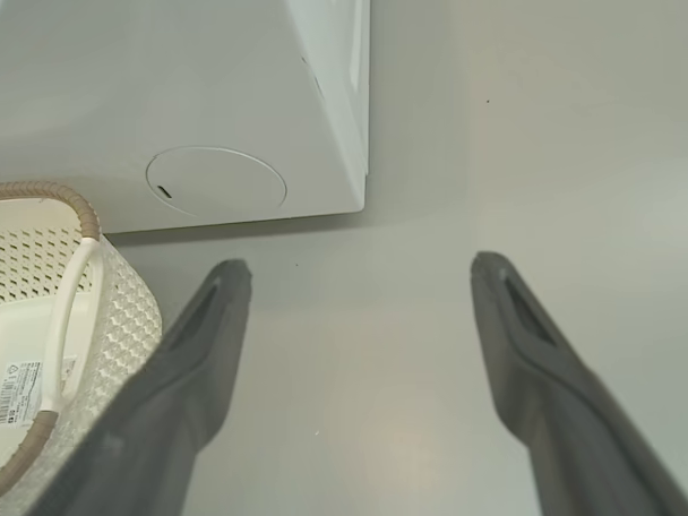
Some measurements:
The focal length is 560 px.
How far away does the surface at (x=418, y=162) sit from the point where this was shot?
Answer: It's about 51.6 cm away.
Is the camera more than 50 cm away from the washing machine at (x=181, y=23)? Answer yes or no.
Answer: no
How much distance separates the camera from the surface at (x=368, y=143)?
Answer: About 53.4 cm.
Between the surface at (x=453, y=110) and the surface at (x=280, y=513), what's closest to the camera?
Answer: The surface at (x=280, y=513).
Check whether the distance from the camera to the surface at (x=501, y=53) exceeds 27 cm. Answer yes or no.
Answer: yes
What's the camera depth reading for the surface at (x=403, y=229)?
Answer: Roughly 48.8 cm from the viewpoint.
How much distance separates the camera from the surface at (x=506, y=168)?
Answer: About 49.2 cm.
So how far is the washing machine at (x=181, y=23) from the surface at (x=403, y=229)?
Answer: I'd say 26.2 cm.
